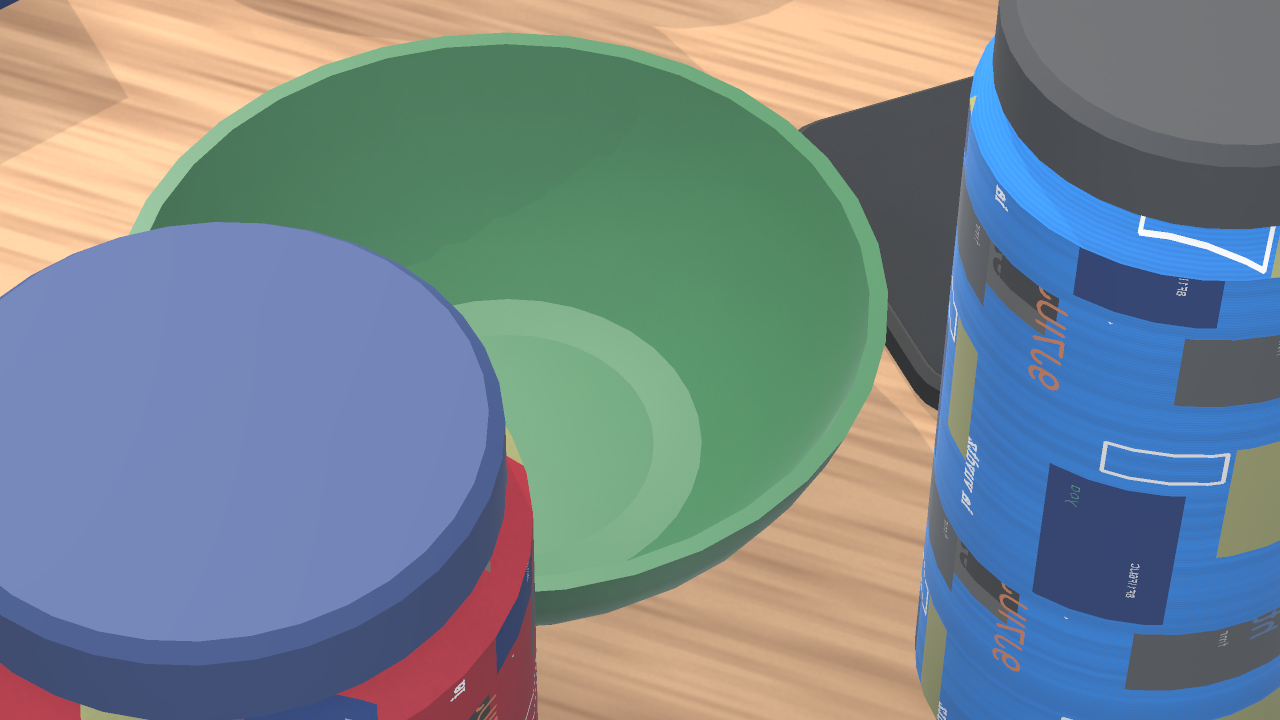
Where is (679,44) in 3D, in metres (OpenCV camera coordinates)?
(0.007, -0.060, 0.678)

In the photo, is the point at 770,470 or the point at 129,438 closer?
the point at 129,438

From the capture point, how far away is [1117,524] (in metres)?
0.501

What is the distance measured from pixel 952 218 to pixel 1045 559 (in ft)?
0.438

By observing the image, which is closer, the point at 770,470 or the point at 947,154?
the point at 770,470

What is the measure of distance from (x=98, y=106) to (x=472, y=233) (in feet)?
0.279

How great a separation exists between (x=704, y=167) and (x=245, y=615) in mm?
212

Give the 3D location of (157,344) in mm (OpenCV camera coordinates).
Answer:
(-61, -2, 451)

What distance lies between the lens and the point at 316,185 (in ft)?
2.021

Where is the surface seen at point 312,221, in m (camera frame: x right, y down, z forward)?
(-0.056, -0.024, 0.616)

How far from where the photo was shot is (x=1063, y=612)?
518mm

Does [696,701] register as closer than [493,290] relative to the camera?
Yes

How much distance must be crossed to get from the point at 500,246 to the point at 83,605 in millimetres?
214

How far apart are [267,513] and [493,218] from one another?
0.200 meters

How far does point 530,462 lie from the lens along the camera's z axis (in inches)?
23.65

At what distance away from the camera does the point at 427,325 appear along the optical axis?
0.454 meters

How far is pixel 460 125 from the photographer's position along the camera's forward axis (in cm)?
62.3

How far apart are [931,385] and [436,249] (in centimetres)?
9.0

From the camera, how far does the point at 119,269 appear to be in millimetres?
460

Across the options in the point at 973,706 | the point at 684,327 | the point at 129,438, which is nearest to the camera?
the point at 129,438

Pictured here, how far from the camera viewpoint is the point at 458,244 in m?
0.626

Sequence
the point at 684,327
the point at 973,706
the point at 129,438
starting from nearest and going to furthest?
the point at 129,438, the point at 973,706, the point at 684,327

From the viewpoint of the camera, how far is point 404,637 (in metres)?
0.431
